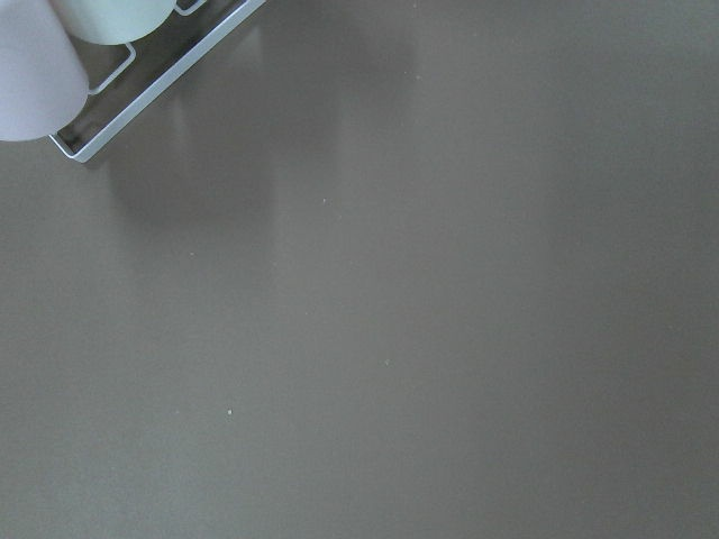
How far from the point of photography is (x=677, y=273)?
364mm

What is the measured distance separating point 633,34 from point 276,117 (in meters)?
0.260

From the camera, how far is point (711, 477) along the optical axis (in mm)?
360

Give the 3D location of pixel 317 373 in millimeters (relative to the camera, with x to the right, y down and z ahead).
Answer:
(-30, 71, 370)

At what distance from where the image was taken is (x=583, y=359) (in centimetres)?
36.5

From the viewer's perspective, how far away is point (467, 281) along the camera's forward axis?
36.9cm

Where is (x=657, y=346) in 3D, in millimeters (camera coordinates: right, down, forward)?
(207, 51, 363)

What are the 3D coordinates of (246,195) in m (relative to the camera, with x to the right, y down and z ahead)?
(-0.081, -0.055, 0.375)

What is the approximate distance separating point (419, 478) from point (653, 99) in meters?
0.314

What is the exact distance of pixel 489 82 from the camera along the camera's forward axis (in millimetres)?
371

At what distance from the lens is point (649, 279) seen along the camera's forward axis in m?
0.365

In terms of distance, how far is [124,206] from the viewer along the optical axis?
37.8 centimetres

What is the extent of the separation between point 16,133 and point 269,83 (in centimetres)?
16.4

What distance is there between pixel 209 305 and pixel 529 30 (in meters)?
0.301

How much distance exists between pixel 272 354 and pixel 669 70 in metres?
0.345

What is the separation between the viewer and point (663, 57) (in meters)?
0.368

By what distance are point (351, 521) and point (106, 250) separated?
26.0 centimetres

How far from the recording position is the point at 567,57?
0.370 metres
